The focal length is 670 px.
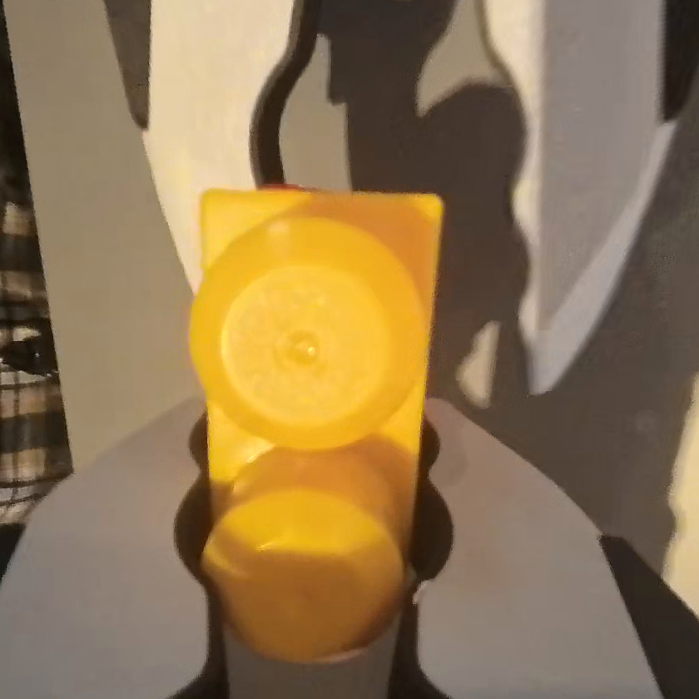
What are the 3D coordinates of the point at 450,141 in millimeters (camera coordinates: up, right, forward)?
(67, 33, 244)

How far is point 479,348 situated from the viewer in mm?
247

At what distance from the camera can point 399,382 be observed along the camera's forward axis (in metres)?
0.076

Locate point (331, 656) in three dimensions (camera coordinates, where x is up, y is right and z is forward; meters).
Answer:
(-0.041, -0.002, 0.084)

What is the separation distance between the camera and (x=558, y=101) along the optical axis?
125 mm

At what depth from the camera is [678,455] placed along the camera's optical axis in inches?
8.76

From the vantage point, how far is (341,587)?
3.21 inches

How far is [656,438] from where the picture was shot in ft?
0.738

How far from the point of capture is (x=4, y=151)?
38.3 centimetres

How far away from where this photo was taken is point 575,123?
0.126 metres

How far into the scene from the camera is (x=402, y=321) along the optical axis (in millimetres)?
76

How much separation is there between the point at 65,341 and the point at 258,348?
290 millimetres

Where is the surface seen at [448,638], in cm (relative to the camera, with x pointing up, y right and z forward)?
(-3.4, 1.1, 7.3)
